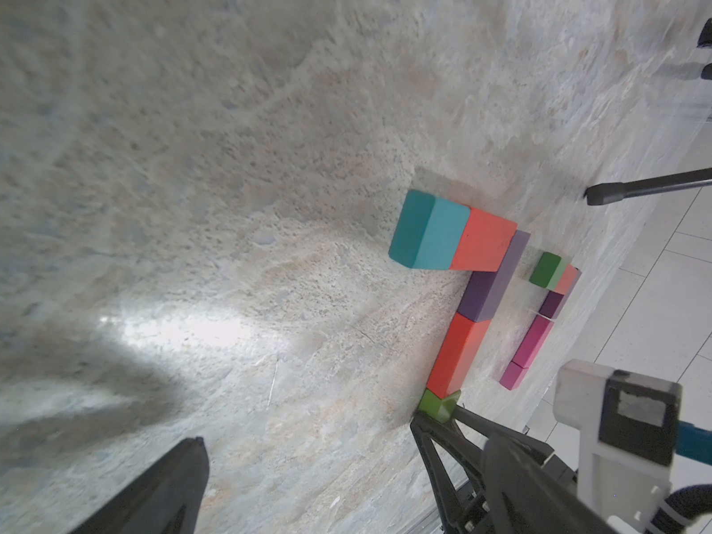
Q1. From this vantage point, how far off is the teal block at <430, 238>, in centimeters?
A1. 12.8 cm

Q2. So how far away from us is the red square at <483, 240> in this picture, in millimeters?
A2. 158 mm

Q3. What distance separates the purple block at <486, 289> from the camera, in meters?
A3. 0.191 m

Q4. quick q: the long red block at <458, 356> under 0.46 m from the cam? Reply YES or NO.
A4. YES

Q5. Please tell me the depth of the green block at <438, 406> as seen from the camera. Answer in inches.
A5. 8.5 in

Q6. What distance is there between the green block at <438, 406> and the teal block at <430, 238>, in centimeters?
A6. 14.2 cm

